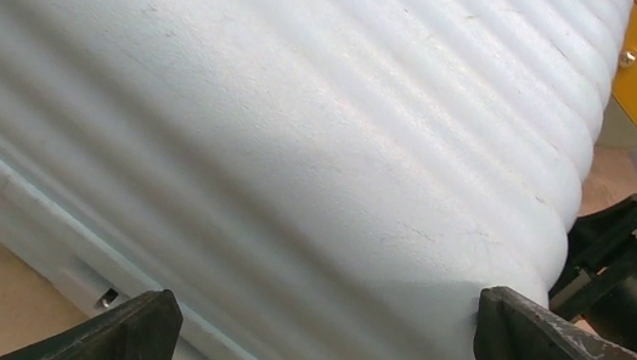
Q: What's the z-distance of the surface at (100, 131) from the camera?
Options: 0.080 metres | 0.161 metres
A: 0.161 metres
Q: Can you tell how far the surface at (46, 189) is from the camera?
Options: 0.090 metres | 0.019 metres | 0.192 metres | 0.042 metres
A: 0.192 metres
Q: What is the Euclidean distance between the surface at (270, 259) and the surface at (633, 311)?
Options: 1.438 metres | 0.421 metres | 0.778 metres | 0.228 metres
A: 0.228 metres
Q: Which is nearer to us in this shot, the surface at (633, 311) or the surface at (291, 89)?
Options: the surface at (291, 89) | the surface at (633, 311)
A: the surface at (291, 89)
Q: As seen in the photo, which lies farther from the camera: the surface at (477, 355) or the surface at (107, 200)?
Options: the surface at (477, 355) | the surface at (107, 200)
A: the surface at (107, 200)
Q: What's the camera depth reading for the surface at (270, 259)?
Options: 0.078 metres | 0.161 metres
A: 0.161 metres
